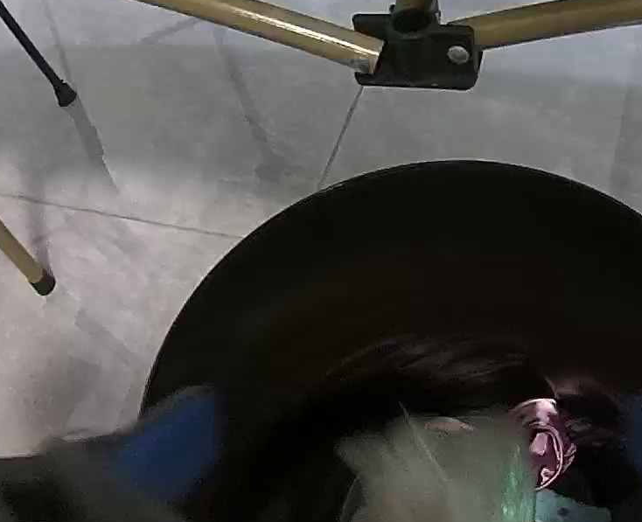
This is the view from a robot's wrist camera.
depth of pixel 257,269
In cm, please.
26.0

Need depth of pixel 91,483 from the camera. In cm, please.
7.9

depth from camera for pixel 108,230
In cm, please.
65.3

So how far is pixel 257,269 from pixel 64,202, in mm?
510

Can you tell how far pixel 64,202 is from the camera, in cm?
69.1

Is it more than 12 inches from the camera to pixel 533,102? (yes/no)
yes

